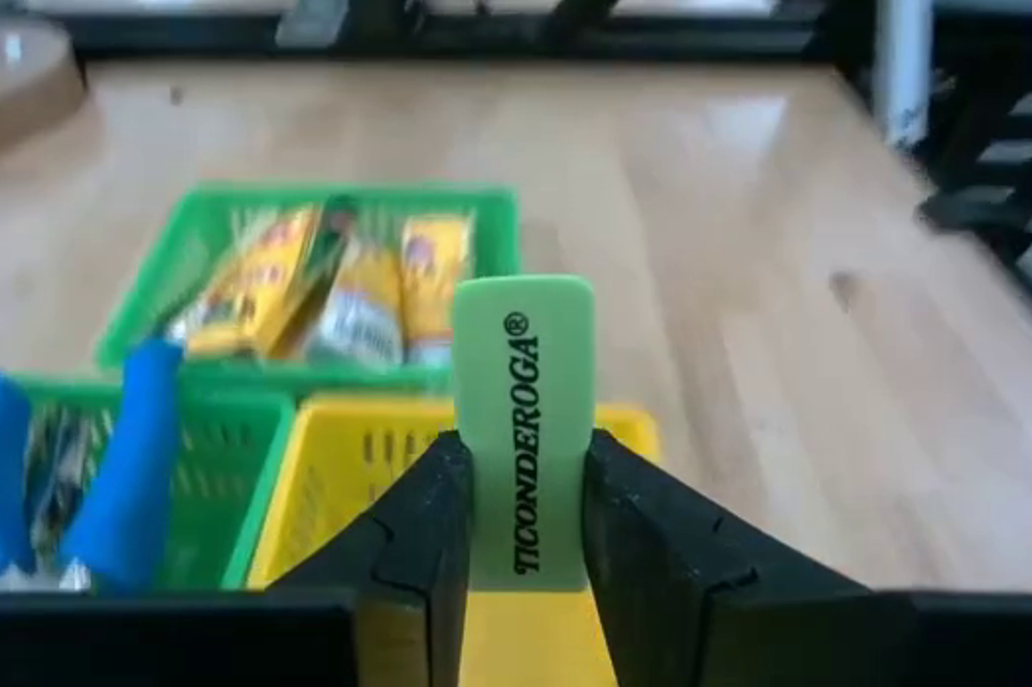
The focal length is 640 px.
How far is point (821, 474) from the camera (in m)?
0.253
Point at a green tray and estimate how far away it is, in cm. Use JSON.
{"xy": [192, 243], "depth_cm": 28.1}
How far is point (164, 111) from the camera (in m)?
0.474
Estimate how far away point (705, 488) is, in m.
0.250
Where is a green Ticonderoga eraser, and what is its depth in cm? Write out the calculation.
Location: (521, 316)
Opposite edges: (522, 277), (522, 589)
Size in the image = 589 - 277 = 312 px
Physical size ≈ 4.9 cm
Depth = focal length · physical size / size in the image = 640 · 4.9 / 312 = 10.1 cm
